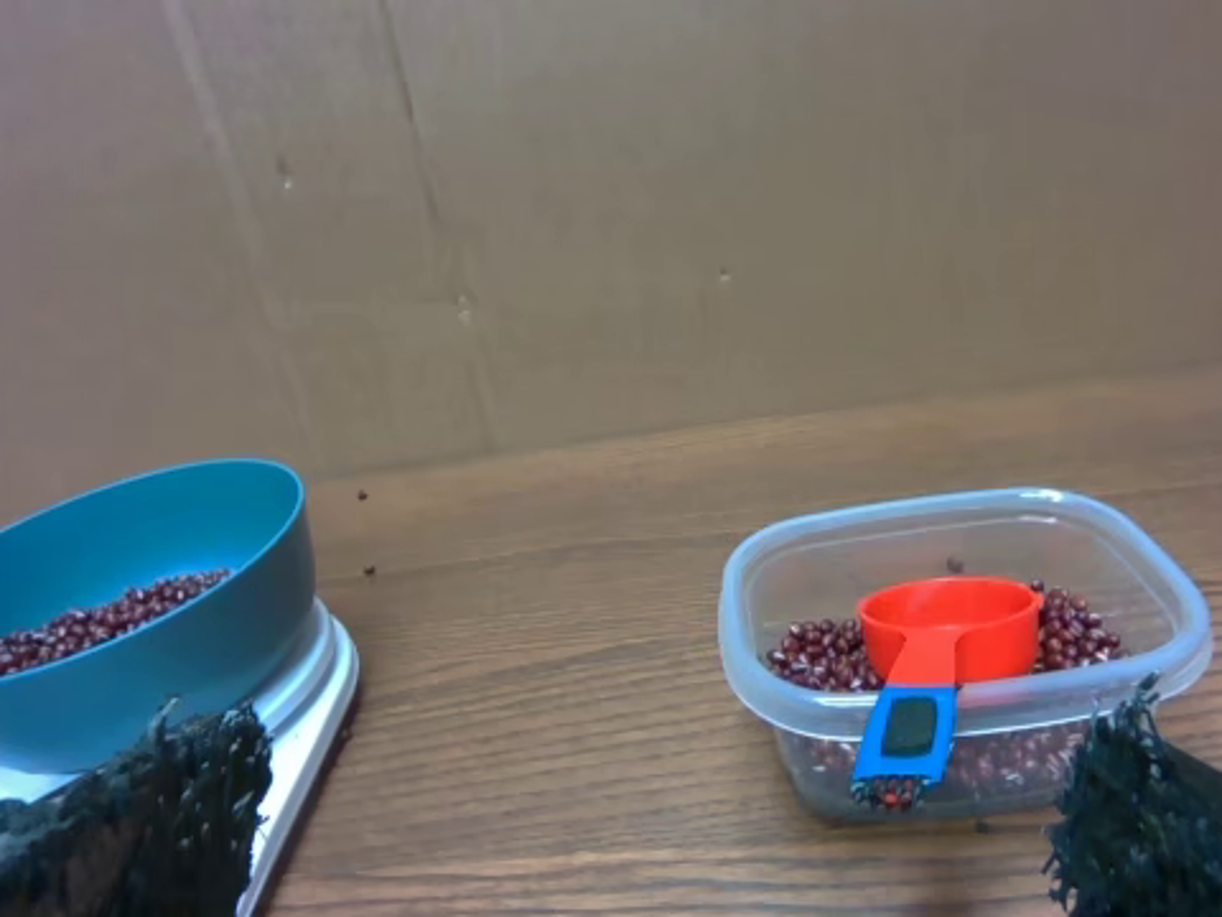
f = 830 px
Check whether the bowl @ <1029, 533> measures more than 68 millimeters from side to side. Yes
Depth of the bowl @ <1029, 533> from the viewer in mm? 337
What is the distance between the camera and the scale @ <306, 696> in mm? 360
